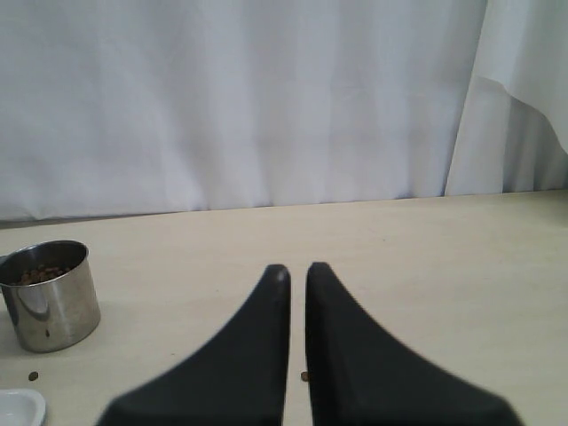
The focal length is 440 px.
> What distance is the point at (x=501, y=185) from the camera at?
725 mm
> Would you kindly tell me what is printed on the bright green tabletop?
The tabletop is actually a plain light beige, not bright green, and I see no printing on it.
> How far back from the lens is the white pleated curtain at (x=266, y=98)?
633 mm
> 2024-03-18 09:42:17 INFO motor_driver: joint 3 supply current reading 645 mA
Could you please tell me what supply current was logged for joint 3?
645 mA
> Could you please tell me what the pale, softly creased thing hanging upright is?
A white curtain or cloth
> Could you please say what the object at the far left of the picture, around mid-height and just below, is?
It is a shiny metal container with small brown pieces inside.
